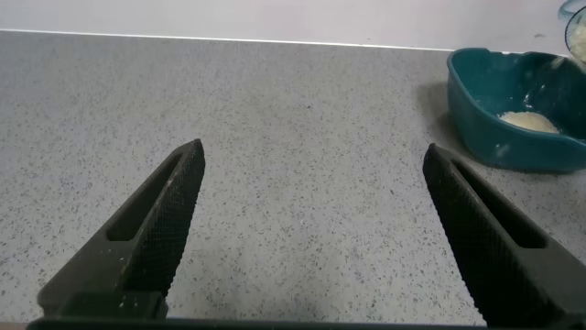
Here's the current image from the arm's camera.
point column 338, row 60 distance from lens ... 53.8 centimeters
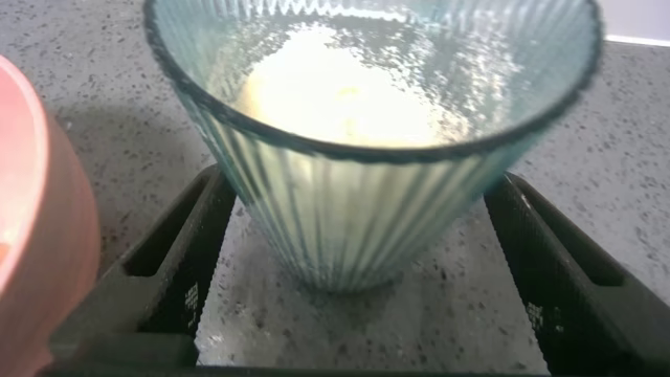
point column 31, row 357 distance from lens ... 8.3 centimeters
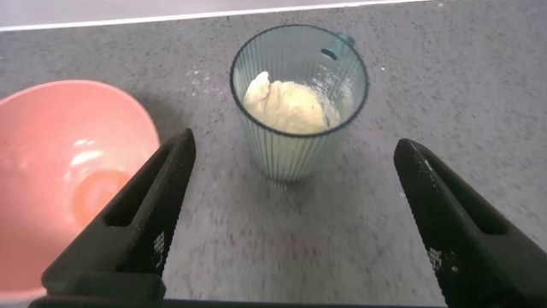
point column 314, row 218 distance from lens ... 22.7 centimeters
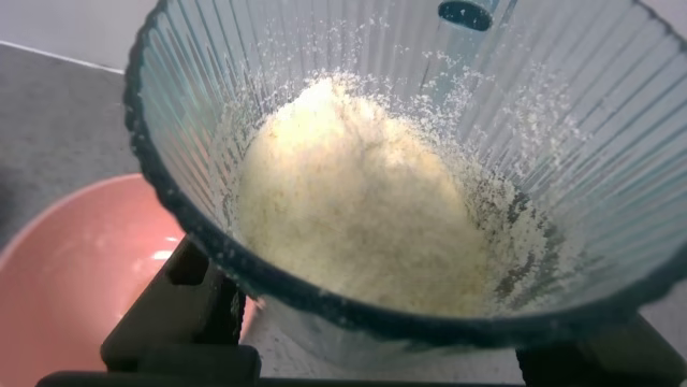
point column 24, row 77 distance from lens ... 33.7 centimeters
